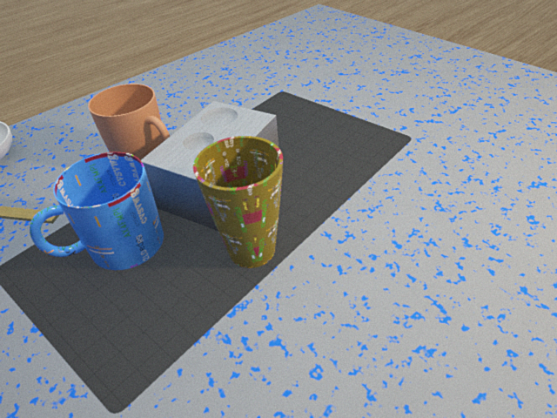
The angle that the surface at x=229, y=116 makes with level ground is 2°.
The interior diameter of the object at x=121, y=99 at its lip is 78 mm.
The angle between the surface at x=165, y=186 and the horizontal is 90°.
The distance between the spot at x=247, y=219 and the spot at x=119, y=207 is 123 mm.
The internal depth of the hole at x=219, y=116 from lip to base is 4 mm.
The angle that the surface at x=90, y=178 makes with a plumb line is 1°.
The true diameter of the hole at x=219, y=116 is 45 mm.
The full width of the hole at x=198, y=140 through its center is 36 mm.
